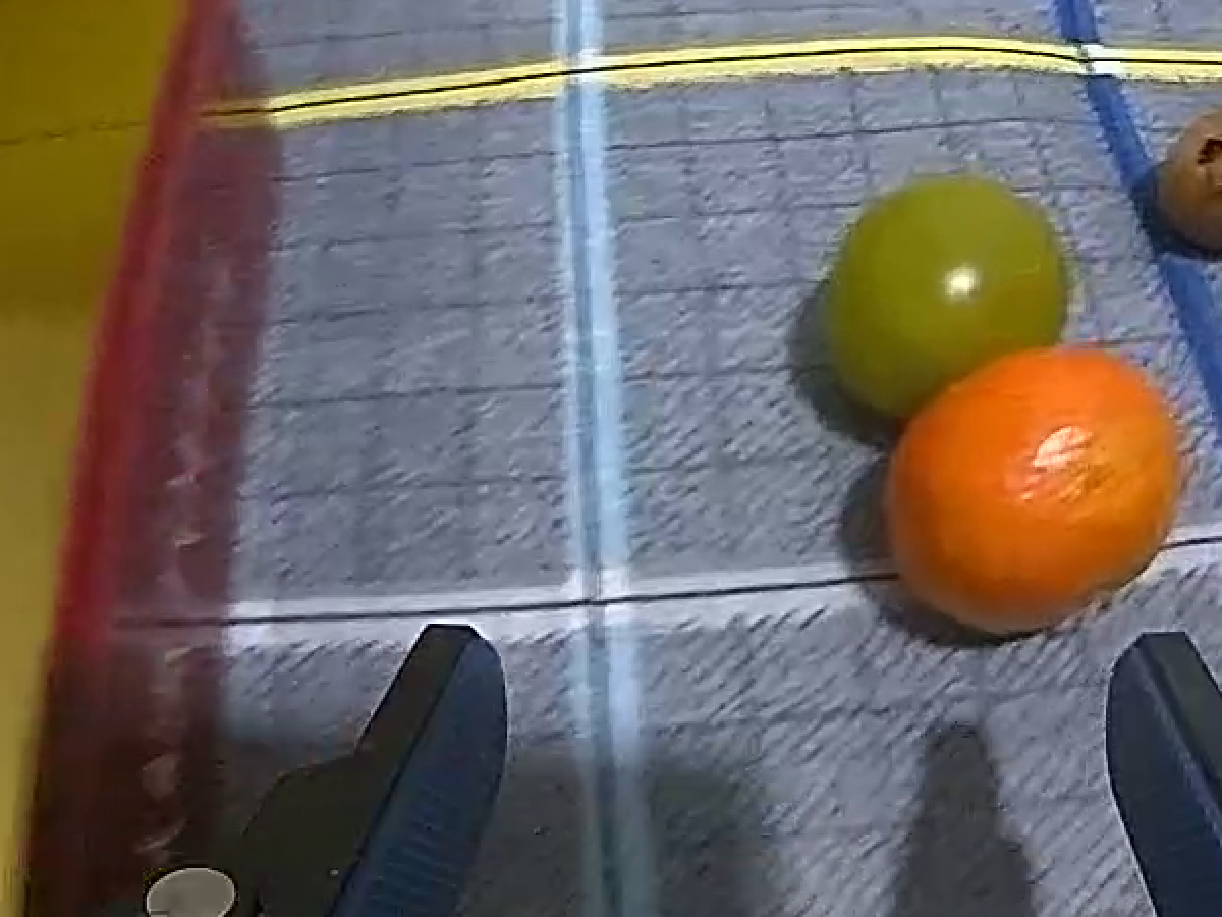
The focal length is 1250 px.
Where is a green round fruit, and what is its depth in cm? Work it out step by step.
Position in the image: (948, 274)
Endpoints: (825, 341), (1049, 228)
Size in pixels = √((1049 - 825)² + (341 - 228)²) = 251 px
True size ≈ 3.6 cm
Distance from the camera = focal length × true size / size in pixels = 1250 × 3.6 / 251 = 17.9 cm
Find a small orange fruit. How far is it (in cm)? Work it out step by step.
Position in the image: (1037, 486)
Endpoints: (896, 566), (1165, 408)
Size in pixels = √((1165 - 896)² + (566 - 408)²) = 312 px
True size ≈ 4.0 cm
Distance from the camera = focal length × true size / size in pixels = 1250 × 4.0 / 312 = 16.0 cm
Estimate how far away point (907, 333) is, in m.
0.172
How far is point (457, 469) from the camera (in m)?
0.186
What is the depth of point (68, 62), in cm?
21.0
